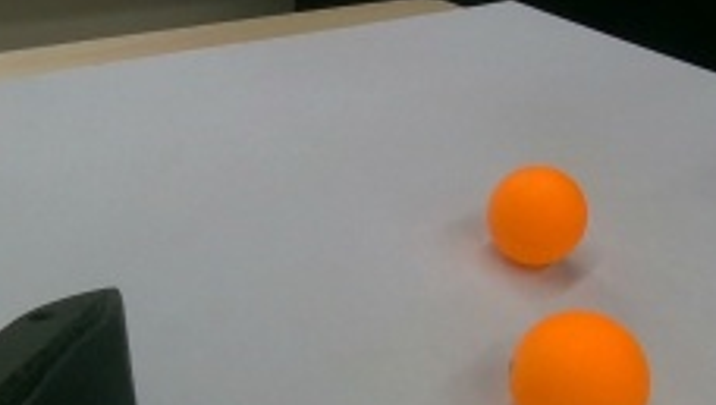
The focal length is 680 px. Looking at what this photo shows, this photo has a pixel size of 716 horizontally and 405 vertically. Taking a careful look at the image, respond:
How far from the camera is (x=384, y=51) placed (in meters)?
0.490

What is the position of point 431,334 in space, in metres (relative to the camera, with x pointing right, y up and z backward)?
(0.026, -0.047, -0.238)

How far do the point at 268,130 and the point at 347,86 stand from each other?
0.083 metres

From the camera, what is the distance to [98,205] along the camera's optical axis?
11.40 inches

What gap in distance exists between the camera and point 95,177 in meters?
0.309

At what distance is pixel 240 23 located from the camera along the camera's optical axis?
0.568 metres

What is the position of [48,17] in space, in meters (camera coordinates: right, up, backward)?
(-0.645, 0.384, -1.493)

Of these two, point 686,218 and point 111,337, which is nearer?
point 111,337

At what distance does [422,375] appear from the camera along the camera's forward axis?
0.220m

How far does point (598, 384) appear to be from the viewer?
17.8 cm

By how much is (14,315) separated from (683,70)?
49.4 cm

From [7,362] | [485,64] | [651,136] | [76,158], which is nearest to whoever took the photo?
[7,362]

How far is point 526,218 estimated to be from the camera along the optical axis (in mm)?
260

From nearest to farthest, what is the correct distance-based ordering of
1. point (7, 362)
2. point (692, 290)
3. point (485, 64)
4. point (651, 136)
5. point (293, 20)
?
point (7, 362)
point (692, 290)
point (651, 136)
point (485, 64)
point (293, 20)

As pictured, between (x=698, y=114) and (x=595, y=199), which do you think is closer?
(x=595, y=199)

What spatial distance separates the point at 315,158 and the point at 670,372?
0.625 ft

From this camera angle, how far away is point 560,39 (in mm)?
563

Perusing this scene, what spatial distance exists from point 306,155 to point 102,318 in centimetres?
26.8

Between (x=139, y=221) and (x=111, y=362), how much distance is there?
0.684 feet

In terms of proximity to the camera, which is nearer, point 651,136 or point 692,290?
point 692,290

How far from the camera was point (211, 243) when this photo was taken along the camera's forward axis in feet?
0.898

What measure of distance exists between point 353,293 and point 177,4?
1.562m

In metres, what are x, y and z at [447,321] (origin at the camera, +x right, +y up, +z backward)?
(0.033, -0.044, -0.245)
